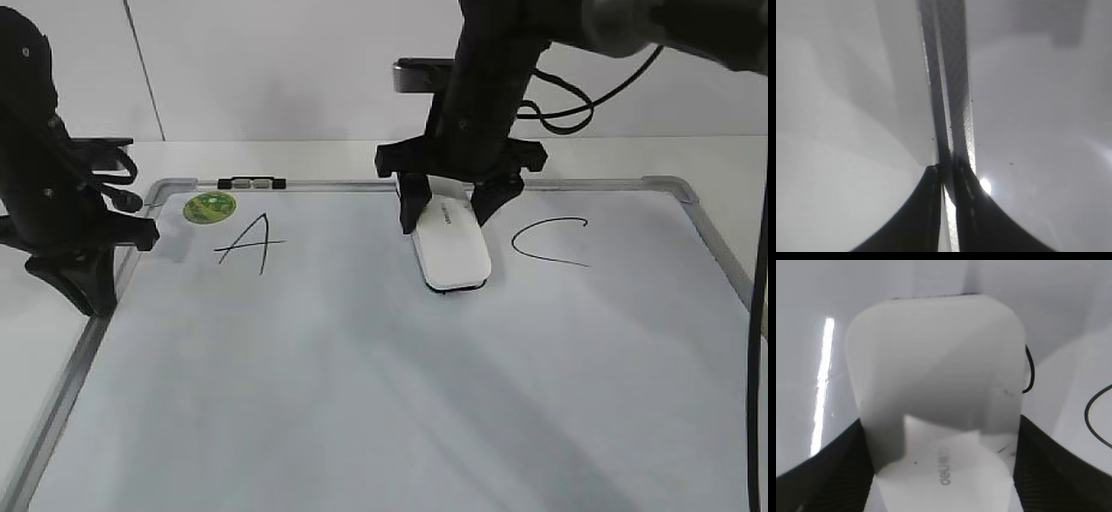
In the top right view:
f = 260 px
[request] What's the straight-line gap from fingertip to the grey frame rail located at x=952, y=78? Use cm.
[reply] 5
